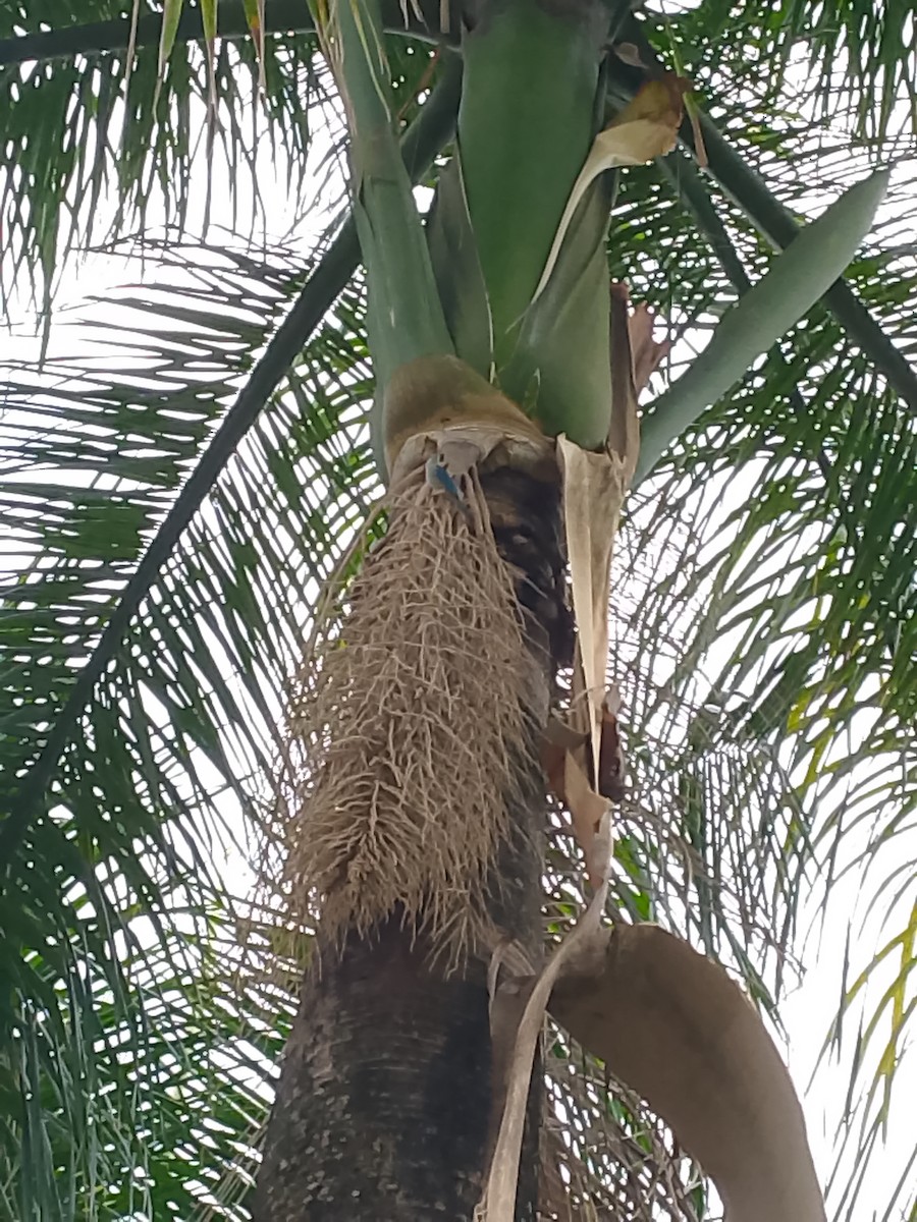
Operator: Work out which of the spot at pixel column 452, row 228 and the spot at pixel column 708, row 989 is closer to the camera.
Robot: The spot at pixel column 708, row 989.
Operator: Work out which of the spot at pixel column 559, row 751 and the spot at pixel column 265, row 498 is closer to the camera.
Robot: The spot at pixel column 559, row 751.
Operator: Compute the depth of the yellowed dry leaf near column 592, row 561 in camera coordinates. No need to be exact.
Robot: ~4.9 m.
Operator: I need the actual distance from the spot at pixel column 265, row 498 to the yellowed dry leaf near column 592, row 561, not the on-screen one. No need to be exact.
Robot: ~2.5 m.
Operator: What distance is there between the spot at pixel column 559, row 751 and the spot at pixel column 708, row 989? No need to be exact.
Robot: ~0.6 m.
